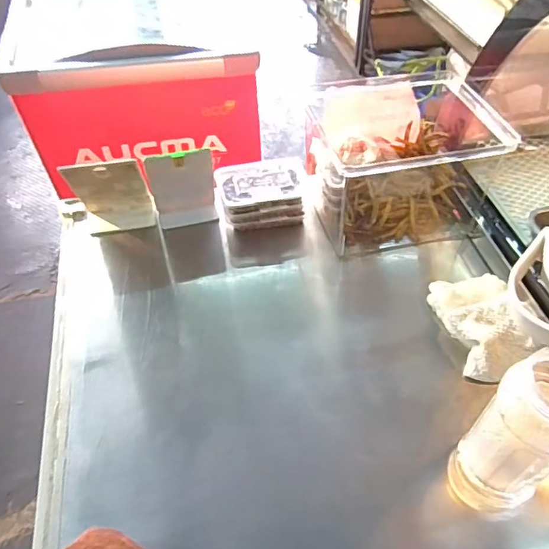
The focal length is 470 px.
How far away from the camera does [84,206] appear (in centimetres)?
100.1

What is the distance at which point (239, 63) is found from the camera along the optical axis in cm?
181.9

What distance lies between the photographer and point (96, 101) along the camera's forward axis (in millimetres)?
1812

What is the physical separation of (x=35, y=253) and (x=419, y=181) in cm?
209.0

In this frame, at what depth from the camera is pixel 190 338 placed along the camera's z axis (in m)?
0.749

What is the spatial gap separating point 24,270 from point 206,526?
2.088 m

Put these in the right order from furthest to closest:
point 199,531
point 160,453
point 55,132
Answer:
point 55,132, point 160,453, point 199,531

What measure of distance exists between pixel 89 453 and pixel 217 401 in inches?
6.93

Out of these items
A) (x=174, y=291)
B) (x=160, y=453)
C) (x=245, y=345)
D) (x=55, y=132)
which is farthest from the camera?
(x=55, y=132)

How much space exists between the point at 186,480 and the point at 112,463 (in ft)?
0.342

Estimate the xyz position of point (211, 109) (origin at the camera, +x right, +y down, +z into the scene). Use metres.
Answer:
(-0.228, -0.608, 1.901)

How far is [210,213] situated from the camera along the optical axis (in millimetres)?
957

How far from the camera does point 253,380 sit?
2.249ft

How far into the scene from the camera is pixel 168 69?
1803 millimetres

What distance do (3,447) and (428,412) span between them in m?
1.628

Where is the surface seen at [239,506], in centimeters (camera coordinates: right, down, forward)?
(-4.4, 29.4, 56.7)

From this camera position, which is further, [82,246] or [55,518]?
[82,246]

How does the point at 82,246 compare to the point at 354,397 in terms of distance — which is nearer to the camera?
the point at 354,397

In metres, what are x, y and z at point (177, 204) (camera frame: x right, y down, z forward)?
(-0.179, -0.125, 0.935)

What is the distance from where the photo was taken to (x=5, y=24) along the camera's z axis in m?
2.000

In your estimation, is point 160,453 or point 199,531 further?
point 160,453

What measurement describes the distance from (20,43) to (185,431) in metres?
1.831

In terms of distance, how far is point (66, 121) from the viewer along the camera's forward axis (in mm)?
1826
